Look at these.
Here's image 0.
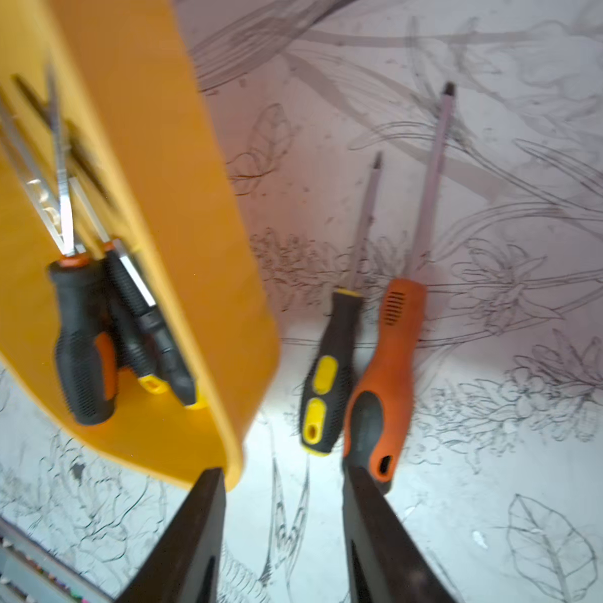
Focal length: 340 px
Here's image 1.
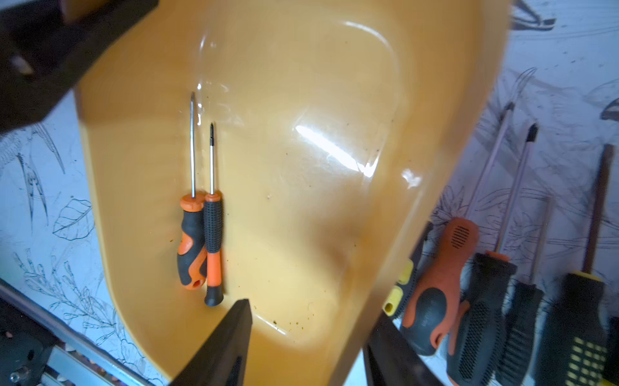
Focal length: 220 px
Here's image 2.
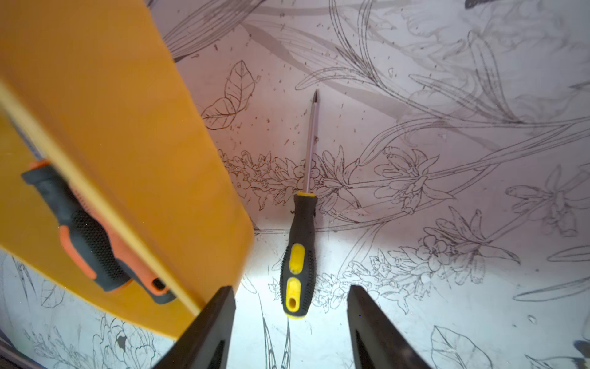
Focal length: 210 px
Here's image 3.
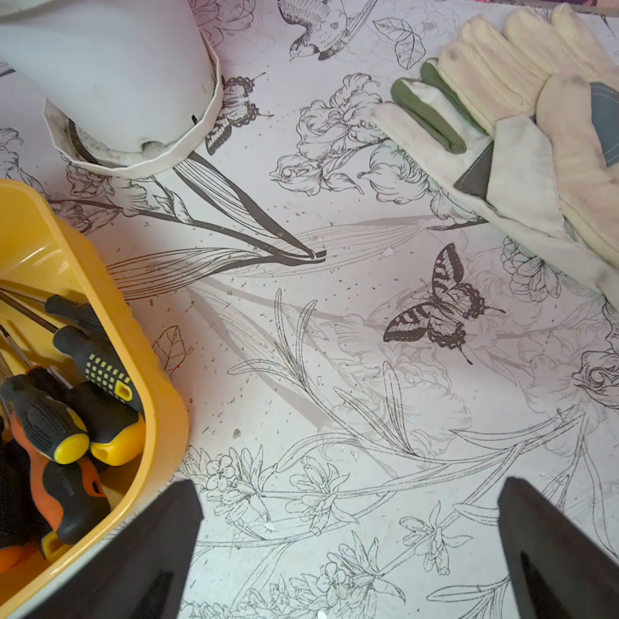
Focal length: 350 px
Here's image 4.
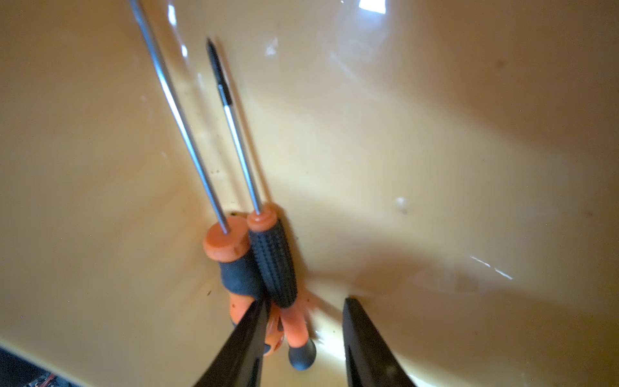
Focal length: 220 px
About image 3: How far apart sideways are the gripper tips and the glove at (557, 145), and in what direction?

right 16.0 cm

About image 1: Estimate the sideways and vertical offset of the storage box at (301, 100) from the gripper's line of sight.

left 0.3 cm / up 7.4 cm

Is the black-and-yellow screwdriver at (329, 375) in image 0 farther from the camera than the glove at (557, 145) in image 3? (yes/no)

no

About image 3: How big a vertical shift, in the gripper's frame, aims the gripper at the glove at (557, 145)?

up 7.0 cm

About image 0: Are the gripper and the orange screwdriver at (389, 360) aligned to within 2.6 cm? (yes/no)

no

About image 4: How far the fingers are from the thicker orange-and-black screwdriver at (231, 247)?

4.2 cm

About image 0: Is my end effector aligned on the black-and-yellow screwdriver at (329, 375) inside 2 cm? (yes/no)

no

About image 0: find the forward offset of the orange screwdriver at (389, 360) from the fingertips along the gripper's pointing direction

7.3 cm

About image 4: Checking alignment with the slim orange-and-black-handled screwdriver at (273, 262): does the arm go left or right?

left

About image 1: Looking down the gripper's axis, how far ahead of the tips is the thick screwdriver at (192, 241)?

7.2 cm

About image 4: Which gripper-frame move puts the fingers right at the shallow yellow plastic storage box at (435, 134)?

right 3.4 cm / up 7.5 cm / back 0.6 cm

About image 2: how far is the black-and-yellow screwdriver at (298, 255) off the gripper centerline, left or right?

right 0.5 cm

